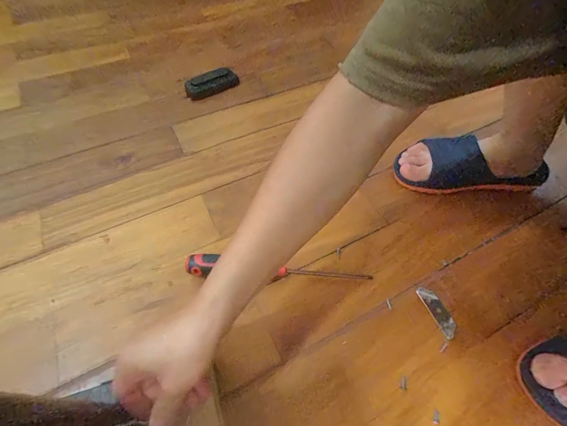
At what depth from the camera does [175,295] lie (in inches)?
14.60

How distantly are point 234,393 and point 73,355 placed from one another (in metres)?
0.19

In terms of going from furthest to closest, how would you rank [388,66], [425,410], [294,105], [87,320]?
[294,105] → [87,320] → [425,410] → [388,66]

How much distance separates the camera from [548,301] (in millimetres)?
358

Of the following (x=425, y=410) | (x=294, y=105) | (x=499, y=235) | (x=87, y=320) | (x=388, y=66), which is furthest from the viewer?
(x=294, y=105)

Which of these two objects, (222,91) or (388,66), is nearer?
(388,66)

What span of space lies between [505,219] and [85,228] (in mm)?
612

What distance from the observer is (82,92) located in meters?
0.61

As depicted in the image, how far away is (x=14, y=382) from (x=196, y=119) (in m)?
0.45

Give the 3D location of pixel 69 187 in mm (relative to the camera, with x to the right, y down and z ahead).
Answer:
(-341, -41, 463)

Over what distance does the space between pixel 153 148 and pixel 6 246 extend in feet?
0.81

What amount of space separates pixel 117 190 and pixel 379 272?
1.353ft

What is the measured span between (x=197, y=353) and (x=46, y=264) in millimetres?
298

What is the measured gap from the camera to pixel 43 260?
39.0cm

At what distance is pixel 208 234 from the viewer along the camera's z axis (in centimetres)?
42.1

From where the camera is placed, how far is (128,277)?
38.3cm

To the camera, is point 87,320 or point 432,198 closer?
point 87,320

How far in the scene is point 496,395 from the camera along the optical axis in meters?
0.32

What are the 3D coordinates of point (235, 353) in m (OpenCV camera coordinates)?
(-0.054, 0.160, 0.331)

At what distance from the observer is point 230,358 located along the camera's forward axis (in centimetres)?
32.9

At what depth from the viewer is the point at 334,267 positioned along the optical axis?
395mm

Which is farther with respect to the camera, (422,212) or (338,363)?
(422,212)

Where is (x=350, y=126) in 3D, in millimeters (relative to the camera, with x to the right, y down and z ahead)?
(53, -68, 229)
